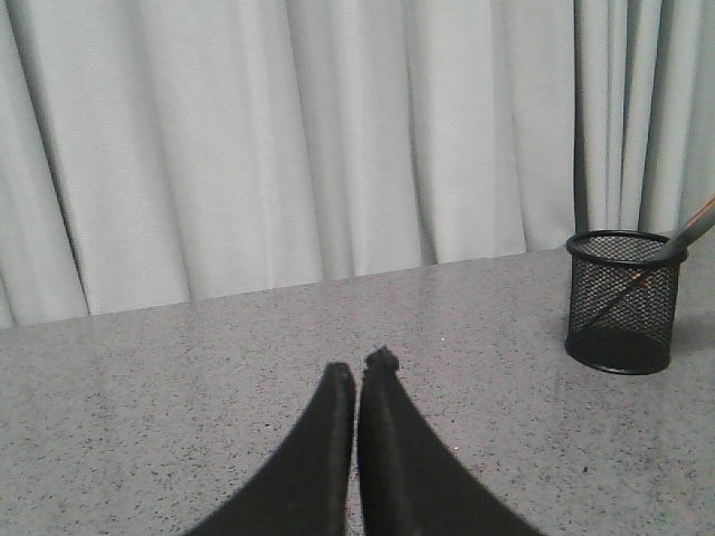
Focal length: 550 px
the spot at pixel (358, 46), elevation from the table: 26.7 cm
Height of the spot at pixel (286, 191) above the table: 11.8 cm
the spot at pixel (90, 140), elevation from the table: 18.7 cm
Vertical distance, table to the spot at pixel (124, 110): 21.4 cm
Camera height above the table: 24.4 cm
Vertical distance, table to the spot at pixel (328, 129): 17.9 cm
